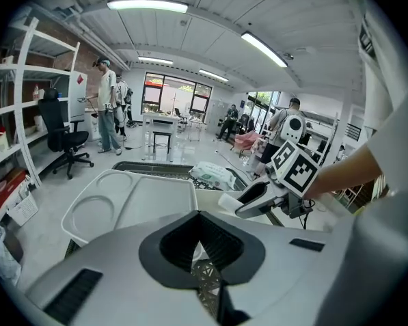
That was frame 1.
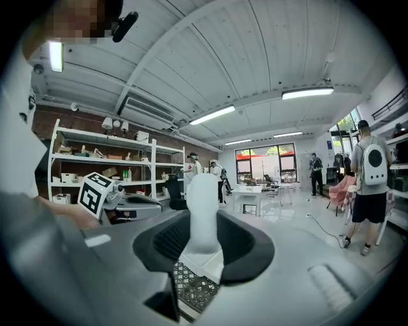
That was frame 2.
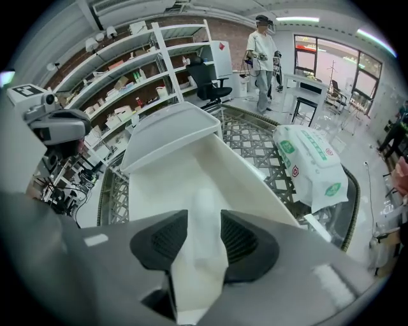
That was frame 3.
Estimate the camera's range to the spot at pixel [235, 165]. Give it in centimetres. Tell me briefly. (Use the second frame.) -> I'd estimate 558 cm.
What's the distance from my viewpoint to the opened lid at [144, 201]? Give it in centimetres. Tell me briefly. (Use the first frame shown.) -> 21 cm from the camera.
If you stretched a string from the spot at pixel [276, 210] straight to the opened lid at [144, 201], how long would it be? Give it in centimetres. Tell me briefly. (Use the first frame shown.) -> 176 cm
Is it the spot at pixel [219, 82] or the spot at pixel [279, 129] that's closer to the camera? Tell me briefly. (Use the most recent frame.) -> The spot at pixel [279, 129].
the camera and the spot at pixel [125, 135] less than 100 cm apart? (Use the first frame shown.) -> no
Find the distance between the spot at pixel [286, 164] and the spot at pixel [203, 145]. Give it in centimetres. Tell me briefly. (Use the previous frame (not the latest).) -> About 453 cm apart.
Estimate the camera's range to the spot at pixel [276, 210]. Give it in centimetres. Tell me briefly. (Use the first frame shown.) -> The spot at pixel [276, 210] sits about 131 cm away.
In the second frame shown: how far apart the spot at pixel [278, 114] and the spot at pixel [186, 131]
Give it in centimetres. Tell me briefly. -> ~341 cm
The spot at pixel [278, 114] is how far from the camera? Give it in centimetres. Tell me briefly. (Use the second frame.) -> I'd say 237 cm.
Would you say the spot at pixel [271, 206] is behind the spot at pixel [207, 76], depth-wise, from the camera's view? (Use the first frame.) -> no
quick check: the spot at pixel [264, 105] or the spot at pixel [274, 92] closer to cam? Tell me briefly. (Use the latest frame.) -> It's the spot at pixel [264, 105].
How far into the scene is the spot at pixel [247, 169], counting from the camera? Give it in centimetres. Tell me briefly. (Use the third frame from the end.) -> The spot at pixel [247, 169] sits about 236 cm away.
